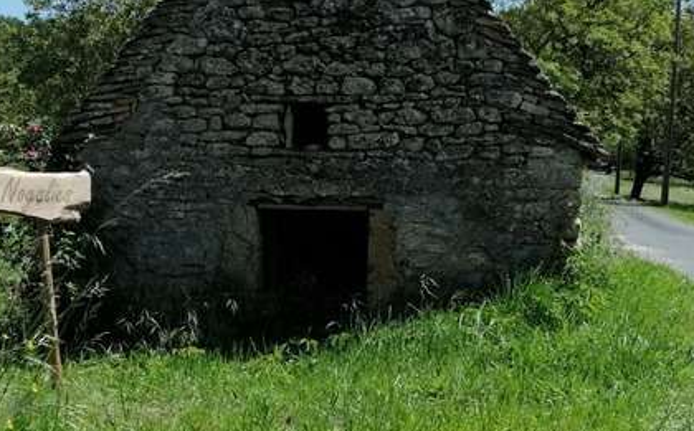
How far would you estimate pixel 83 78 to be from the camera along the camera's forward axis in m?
28.5

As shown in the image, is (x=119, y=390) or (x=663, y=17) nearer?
(x=119, y=390)

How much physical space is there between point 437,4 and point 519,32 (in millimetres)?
23217

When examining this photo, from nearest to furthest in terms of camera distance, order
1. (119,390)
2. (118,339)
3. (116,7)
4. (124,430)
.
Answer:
(124,430) → (119,390) → (118,339) → (116,7)

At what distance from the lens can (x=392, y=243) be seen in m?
9.23

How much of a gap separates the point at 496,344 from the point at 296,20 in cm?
416

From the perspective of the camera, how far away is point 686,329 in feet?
25.8

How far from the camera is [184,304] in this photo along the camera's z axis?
363 inches

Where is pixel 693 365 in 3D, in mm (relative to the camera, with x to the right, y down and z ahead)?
(2686, 1168, 6626)

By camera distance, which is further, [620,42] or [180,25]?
[620,42]

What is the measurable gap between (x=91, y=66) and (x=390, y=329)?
2324 cm

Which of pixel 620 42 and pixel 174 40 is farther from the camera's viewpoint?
pixel 620 42

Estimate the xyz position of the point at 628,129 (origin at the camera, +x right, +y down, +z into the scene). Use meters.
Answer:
(10.33, -3.16, 31.31)

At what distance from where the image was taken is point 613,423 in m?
5.03

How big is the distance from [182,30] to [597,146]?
15.3 feet

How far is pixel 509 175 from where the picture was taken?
9.10 m

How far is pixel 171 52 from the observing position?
9.27m

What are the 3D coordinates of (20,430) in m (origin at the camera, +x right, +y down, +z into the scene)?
(-1.76, 1.16, 4.51)

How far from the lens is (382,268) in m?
9.26

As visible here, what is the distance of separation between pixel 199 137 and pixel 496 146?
3.24 metres

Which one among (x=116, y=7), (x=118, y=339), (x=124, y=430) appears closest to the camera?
(x=124, y=430)

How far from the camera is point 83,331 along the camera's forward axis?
887 cm

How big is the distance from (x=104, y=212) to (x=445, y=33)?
425cm
